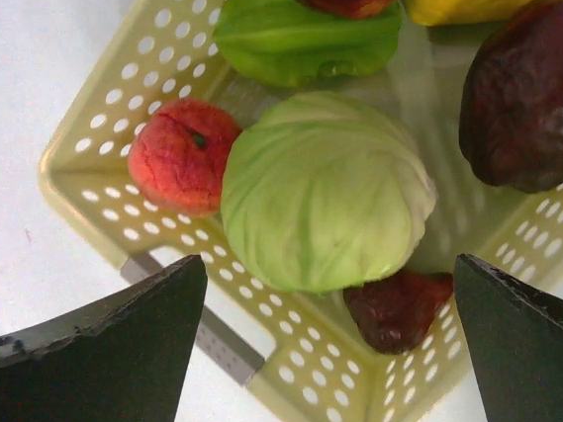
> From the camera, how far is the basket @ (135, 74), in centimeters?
21.6
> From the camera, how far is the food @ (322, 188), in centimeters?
16.7
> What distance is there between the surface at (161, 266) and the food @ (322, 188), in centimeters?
9.4
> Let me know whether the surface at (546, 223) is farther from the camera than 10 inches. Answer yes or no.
No.
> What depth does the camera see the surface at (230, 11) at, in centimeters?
21.7
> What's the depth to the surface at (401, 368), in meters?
0.214
